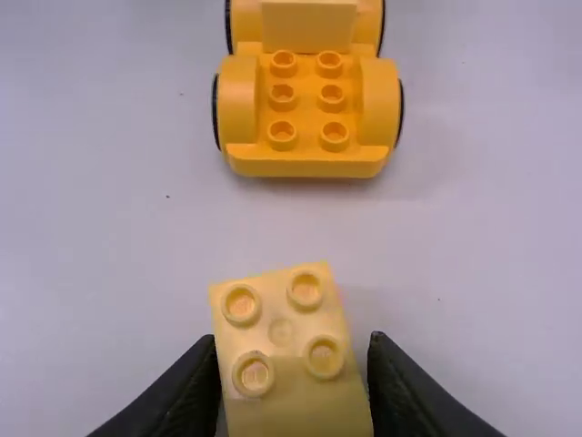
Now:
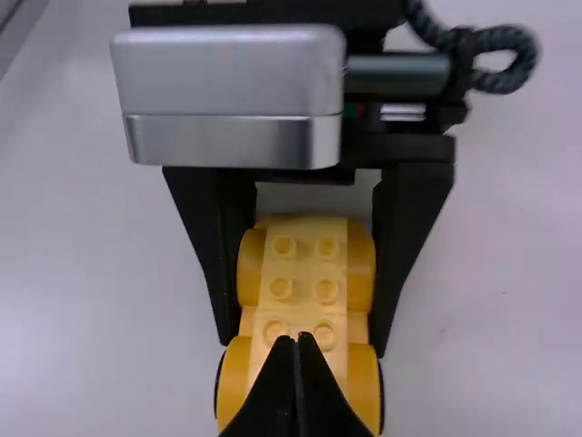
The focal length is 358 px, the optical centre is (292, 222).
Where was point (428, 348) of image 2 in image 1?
hidden
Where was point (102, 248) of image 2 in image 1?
[17, 33]
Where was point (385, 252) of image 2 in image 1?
moved
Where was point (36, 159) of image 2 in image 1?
out of view
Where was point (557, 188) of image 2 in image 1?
out of view
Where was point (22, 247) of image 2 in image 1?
out of view
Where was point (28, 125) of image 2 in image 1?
out of view
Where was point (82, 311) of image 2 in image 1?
out of view
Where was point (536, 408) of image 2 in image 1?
[488, 150]
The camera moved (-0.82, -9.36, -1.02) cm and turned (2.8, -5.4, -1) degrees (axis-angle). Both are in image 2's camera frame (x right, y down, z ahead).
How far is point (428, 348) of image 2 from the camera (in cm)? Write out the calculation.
Match in image 1: hidden, so can't triangulate
Depth ~ 15.4 cm
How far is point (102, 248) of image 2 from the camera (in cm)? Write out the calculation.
Match in image 1: (17, 33)
Lens distortion: small
Corrected for the turn = (17, 33) rotated by (-2.8, 5.4, 1) degrees = (75, 62)
Disparity in y = 62 - 248 = -186 px
Pixels from centre = 62 - 222 = -160 px
Depth = (focal length * move down - pixels from centre * move ahead) / disparity = (358 * (-9.36) - (-160) * (-1.02)) / (-186) = (-3350.88 - 163.2) / (-186) = -3514.08 / (-186) = 18.9 cm
